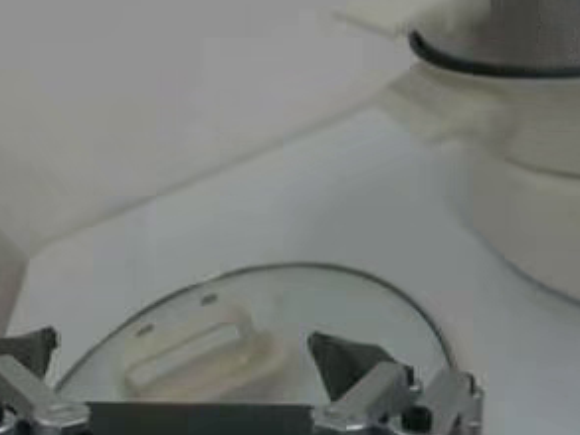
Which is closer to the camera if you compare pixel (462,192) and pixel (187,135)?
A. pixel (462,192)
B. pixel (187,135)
A
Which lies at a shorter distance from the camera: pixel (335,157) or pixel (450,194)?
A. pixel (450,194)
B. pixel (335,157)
A
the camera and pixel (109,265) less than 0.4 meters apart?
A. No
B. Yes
A
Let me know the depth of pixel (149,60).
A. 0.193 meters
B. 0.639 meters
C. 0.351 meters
B
